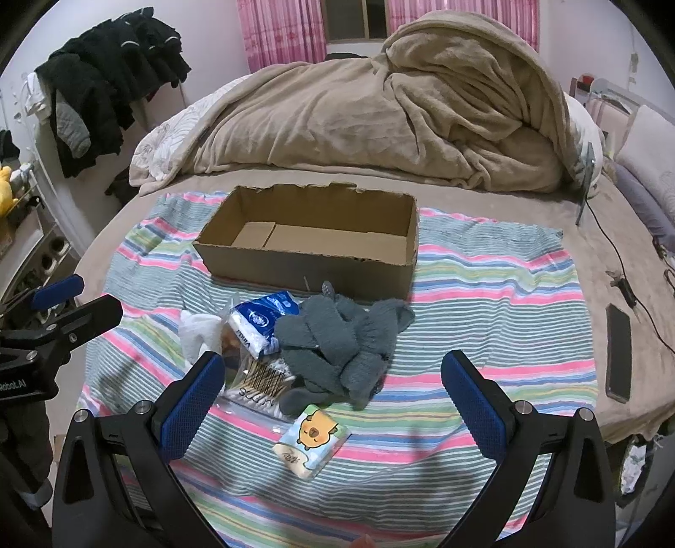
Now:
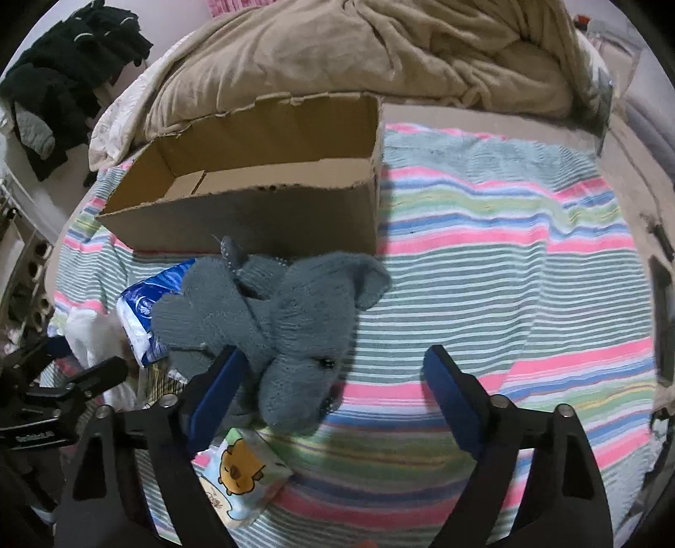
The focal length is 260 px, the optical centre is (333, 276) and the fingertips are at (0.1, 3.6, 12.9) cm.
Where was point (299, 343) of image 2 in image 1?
[375, 344]
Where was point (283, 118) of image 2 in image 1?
[346, 199]
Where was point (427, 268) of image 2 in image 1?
[435, 311]
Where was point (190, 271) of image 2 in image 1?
[309, 302]
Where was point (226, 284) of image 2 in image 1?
[334, 311]
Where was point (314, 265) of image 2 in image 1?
[383, 305]
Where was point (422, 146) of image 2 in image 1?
[436, 228]
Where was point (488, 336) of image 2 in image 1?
[468, 350]
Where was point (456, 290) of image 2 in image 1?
[451, 324]
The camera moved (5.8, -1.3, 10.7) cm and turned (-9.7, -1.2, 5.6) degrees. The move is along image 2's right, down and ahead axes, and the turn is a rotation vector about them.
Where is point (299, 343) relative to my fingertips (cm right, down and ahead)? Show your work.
In image 1: (375, 344)
Lens distortion: small
Without the rotation = (375, 344) rotated by (9.7, 1.2, -5.6) degrees = (384, 294)
Disparity in x = 384 - 299 = 85 px
Pixels from centre = 384 - 333 = 51 px
Depth = (focal length · move right - pixels from centre · move ahead) / disparity = (260 · 5.8 - 51 · 10.7) / 85 = (1508 - 545.7) / 85 = 962.3 / 85 = 11.3 cm
Right of the camera = (x - centre x) · depth / focal length = (299 - 333) · 11.3 / 260 = -1.5 cm
Down from the camera = (y - centre y) · depth / focal length = (343 - 276) · 11.3 / 260 = 2.9 cm
From the fingertips = (right, down, depth) - fingertips = (-1.5, 2.9, 11.3) - (0.1, 3.6, 12.9) = (-1.6, -0.7, -1.6) cm
Between the fingers? maybe
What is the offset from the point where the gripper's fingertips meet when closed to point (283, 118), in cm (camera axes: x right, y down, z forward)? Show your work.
In image 1: (346, 199)
Lens distortion: too large to triangulate
Depth ≈ 19.7 cm
Right of the camera ≈ -4.4 cm
Down from the camera ≈ -14.0 cm
From the fingertips = (right, down, depth) - fingertips = (-4.4, -14.0, 19.7) - (0.1, 3.6, 12.9) = (-4.5, -17.6, 6.8) cm
Between the fingers? no
